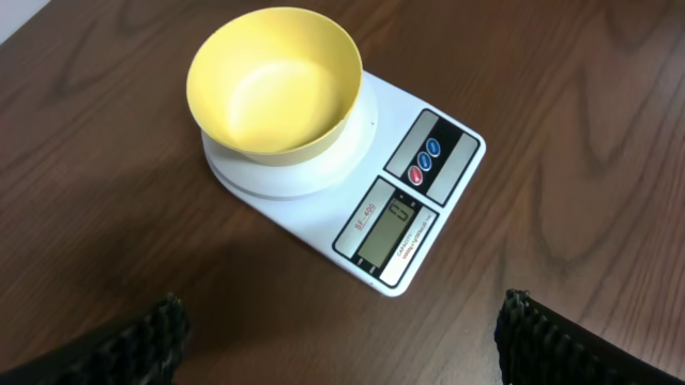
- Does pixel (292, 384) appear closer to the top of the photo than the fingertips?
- No.
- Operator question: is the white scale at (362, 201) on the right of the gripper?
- Yes.
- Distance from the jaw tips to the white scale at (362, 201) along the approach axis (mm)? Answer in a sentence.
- Along the tool axis, the white scale at (362, 201) sits beyond the tool tip by 163 millimetres.
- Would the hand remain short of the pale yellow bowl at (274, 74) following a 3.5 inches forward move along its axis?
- Yes.
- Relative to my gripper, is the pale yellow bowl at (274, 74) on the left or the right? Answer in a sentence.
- Measured against the claw, the pale yellow bowl at (274, 74) lies left.
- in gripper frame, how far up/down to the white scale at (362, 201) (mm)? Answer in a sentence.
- In the tool frame, the vertical correction needed to align with the white scale at (362, 201) is 50 millimetres down.
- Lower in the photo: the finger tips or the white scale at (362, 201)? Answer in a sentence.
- In the photo, the finger tips appear lower than the white scale at (362, 201).
